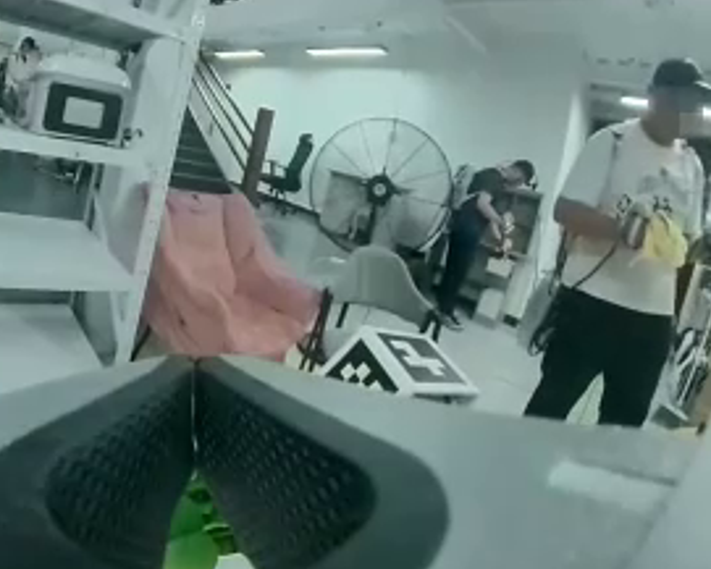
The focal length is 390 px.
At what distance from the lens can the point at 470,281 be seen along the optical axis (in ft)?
14.06

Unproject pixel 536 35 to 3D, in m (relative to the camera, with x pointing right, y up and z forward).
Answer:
(2.149, 2.458, 3.893)

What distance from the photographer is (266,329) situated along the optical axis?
162.6 cm

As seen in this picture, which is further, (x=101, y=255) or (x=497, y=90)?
(x=497, y=90)

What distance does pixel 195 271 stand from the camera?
1674 mm

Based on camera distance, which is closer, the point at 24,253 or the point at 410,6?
the point at 24,253

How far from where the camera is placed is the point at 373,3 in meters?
3.62

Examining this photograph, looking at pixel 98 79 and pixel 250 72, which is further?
pixel 250 72

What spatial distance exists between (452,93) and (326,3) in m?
1.79

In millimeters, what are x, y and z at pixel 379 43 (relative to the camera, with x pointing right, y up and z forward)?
(493, 3013, 4659)

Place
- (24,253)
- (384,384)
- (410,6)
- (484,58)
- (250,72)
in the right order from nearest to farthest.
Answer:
(384,384)
(24,253)
(410,6)
(484,58)
(250,72)

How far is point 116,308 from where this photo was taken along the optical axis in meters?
1.28

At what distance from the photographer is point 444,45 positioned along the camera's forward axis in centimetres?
436.3

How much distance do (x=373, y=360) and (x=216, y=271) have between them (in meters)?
1.63

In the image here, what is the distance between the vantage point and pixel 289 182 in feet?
17.63

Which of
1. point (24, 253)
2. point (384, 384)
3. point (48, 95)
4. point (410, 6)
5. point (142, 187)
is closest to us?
point (384, 384)

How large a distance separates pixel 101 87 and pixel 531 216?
4162mm

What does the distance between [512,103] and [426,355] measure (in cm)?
463.0

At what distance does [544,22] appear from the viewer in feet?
11.59

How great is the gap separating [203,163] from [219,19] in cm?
235.3

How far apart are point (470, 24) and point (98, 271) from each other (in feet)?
13.36

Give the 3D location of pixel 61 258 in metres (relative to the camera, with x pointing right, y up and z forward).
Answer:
(-0.956, 0.037, 1.086)

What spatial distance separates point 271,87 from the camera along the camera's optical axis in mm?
5591
